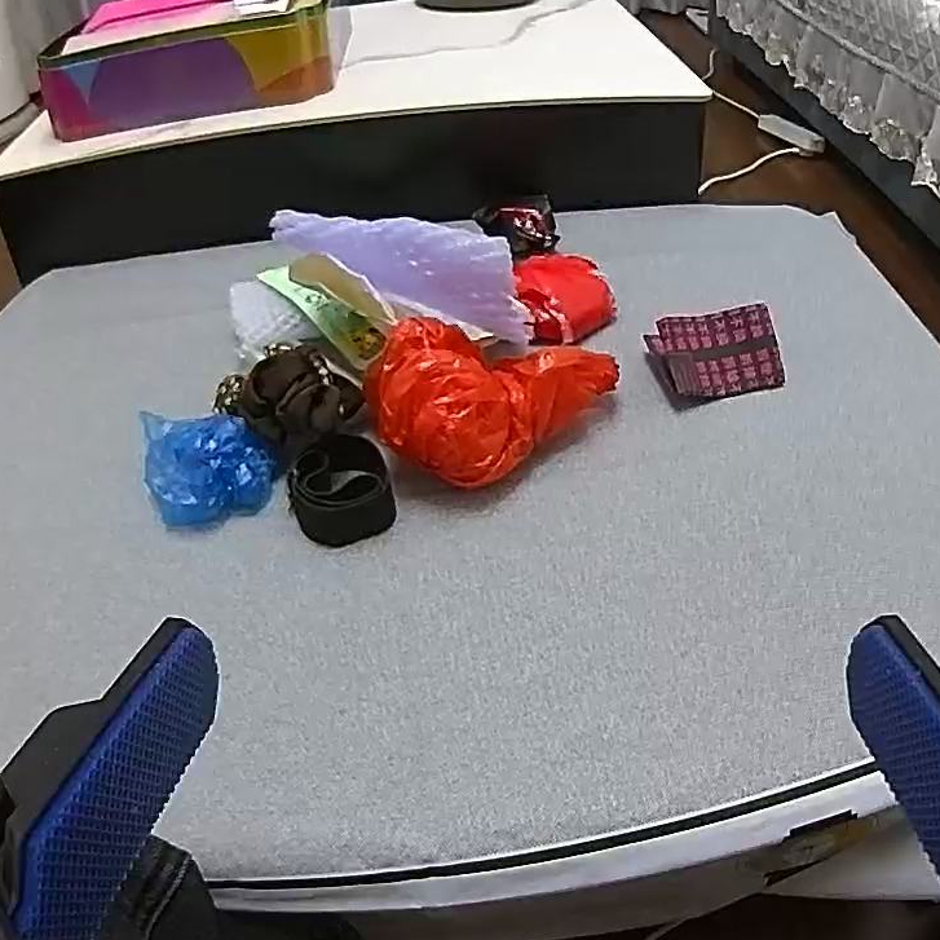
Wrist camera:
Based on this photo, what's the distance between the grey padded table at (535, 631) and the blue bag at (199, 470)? My estimate is 18.5 cm.
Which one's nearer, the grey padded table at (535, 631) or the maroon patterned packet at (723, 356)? The grey padded table, by the look of it.
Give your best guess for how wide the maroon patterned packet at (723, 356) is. Maybe 5.2 cm.
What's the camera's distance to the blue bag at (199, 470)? It's 37.5 cm away.
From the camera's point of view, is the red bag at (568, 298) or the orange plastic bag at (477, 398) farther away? The red bag, I'd say.
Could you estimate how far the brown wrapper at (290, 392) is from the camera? Approximately 38.8 cm.
